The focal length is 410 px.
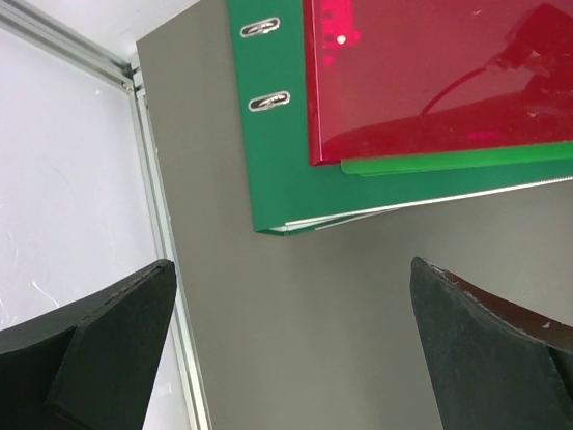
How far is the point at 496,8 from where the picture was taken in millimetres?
334

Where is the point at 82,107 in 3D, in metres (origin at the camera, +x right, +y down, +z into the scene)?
(-0.270, -0.142, 0.532)

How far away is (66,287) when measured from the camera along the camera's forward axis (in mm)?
434

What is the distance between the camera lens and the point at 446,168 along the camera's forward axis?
33.0 cm

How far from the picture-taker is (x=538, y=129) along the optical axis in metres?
0.312

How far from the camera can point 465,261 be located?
359 mm

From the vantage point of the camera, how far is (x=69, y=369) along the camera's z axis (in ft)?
0.265

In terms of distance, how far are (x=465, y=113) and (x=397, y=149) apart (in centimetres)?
6.1

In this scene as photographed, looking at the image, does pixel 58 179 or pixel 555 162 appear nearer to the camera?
pixel 555 162

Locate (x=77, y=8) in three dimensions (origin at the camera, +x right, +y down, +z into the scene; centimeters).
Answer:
(-26.0, -25.6, 49.8)

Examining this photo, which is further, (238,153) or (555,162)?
(238,153)

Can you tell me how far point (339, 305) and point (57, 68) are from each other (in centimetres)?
45.7

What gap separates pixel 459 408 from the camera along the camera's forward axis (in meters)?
0.104

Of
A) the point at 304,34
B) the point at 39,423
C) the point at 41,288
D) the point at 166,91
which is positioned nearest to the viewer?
the point at 39,423

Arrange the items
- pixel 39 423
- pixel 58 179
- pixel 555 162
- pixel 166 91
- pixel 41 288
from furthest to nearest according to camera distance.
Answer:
1. pixel 166 91
2. pixel 58 179
3. pixel 41 288
4. pixel 555 162
5. pixel 39 423

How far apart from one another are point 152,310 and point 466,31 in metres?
0.341

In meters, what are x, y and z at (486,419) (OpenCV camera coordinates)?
(0.045, 0.046, 0.090)

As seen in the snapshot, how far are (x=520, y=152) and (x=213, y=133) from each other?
329 millimetres

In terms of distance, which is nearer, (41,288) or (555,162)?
(555,162)

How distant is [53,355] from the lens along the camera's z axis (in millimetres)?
75

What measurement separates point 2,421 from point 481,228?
1.202ft

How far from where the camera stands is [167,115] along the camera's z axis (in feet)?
1.732

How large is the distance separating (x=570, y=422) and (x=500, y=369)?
2.1 cm
